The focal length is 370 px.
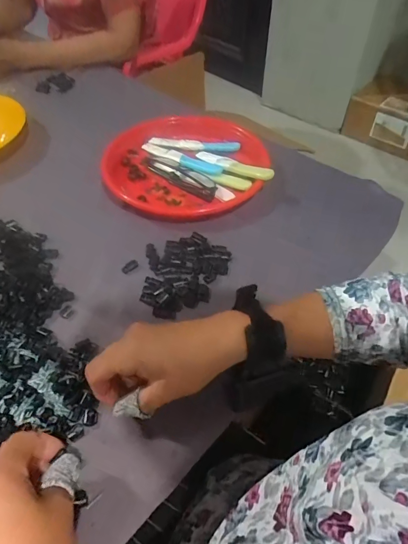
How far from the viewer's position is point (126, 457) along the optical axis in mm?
330

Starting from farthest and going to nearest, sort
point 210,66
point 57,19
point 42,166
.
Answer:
1. point 210,66
2. point 57,19
3. point 42,166

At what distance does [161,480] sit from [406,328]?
25.5 centimetres

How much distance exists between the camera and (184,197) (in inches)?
22.28

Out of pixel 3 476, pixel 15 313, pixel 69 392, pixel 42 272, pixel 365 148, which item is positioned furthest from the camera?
pixel 365 148

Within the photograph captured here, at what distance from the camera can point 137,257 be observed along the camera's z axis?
0.488 m

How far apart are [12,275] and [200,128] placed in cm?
42.3

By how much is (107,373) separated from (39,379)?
10.0 cm

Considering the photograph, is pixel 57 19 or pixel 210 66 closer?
pixel 57 19

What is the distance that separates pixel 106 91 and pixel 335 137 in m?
1.299

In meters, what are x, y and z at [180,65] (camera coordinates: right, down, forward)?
(-0.073, -0.650, 1.164)

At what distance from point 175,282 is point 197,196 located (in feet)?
0.561

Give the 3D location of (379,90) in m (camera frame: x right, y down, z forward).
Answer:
(0.811, -0.842, 1.714)

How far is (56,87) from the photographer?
82.1 cm

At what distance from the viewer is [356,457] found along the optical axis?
0.220 m

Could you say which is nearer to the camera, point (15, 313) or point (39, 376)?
point (39, 376)

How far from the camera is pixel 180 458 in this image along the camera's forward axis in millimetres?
330

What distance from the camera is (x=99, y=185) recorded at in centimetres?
58.8

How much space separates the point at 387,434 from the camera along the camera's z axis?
22.0cm

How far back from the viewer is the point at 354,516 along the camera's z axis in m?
0.201

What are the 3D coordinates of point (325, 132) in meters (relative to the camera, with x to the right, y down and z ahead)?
(0.607, -0.694, 1.841)

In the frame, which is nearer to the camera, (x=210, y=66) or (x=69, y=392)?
(x=69, y=392)

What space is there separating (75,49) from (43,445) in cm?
95.0
